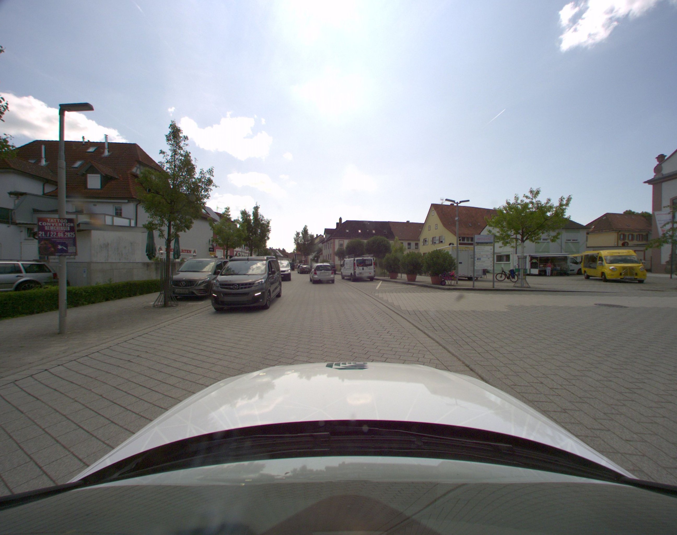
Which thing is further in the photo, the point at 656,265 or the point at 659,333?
the point at 656,265

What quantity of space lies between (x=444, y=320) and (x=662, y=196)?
4369cm

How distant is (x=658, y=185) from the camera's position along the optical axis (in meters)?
30.7

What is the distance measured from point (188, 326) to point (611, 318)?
1130 cm

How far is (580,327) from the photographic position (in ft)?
19.5

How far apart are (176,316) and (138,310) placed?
6.70 ft

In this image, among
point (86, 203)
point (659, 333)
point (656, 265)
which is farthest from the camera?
point (656, 265)

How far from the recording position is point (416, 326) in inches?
242

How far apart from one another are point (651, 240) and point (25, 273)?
31948mm

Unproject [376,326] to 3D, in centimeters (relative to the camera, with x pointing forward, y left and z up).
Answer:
(639, -83, -151)

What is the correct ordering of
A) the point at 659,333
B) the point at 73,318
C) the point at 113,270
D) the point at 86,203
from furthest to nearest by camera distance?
1. the point at 86,203
2. the point at 113,270
3. the point at 73,318
4. the point at 659,333

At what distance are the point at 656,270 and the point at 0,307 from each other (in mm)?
53420

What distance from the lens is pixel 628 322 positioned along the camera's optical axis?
251 inches

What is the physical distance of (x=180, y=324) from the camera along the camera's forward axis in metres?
7.10

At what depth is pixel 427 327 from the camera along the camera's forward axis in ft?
19.7

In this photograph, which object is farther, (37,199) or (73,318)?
(37,199)

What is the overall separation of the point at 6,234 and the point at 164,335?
25.3 meters

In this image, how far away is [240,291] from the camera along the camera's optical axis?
877 cm

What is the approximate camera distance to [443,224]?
45322 millimetres

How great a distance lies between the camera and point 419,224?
2551 inches

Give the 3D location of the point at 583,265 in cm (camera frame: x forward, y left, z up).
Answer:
(2391, -2270, 9)

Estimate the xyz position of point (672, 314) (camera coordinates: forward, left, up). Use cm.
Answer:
(737, -959, -138)
